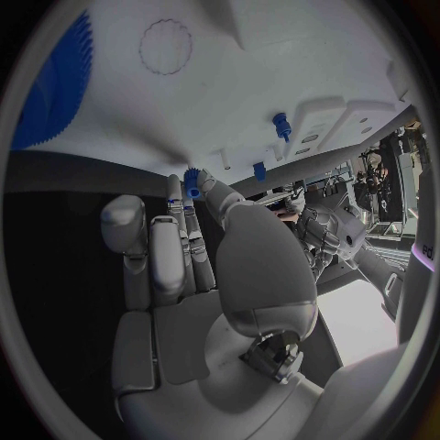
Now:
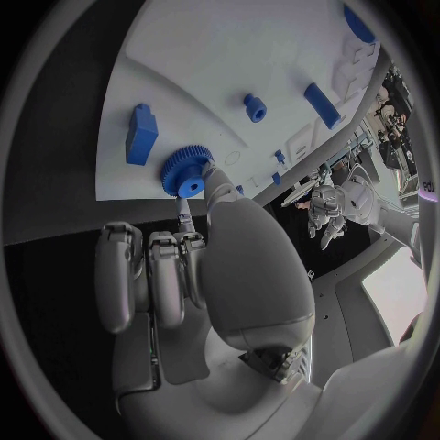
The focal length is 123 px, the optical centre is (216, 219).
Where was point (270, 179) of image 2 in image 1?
[251, 169]
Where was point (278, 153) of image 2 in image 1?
[281, 118]
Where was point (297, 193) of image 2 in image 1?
[268, 200]
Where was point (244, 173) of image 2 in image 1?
[205, 129]
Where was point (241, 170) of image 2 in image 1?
[198, 116]
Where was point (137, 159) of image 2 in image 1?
moved
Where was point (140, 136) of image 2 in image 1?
moved
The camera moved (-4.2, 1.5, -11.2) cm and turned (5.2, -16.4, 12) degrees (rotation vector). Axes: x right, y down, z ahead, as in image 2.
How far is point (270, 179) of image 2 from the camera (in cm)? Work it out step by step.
In image 1: (251, 169)
Lens distortion: too large to triangulate
Estimated depth ≈ 30.8 cm
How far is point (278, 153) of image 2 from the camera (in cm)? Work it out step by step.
In image 1: (281, 118)
Lens distortion: too large to triangulate
Estimated depth ≈ 18.7 cm
